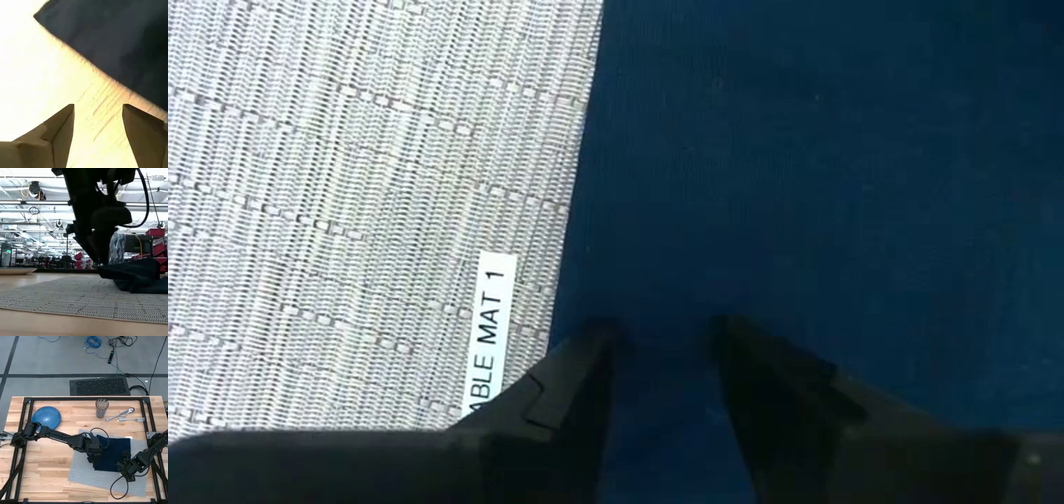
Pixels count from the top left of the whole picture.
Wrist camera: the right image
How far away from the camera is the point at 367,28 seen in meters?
0.105

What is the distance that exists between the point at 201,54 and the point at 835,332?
0.164 meters

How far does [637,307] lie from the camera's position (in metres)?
0.108

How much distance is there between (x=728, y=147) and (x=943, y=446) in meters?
0.077

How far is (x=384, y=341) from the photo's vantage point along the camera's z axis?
0.112 metres

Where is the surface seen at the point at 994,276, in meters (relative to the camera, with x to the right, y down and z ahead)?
(0.091, 0.005, 0.109)

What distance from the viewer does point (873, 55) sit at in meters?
0.103

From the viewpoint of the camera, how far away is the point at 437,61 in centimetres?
10.5

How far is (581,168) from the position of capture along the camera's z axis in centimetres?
10.6

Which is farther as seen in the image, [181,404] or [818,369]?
[181,404]

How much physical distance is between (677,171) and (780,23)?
4.1 cm

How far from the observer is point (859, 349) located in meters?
0.110

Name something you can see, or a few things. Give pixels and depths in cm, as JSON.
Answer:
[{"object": "mat", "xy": [351, 182], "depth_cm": 10.8}, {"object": "napkin", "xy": [798, 166], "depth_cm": 10.6}]

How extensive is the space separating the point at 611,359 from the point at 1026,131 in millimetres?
110

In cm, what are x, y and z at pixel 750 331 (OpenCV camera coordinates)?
(2.7, 1.6, 9.3)

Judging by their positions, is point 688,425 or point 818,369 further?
point 688,425

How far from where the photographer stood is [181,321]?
112 millimetres
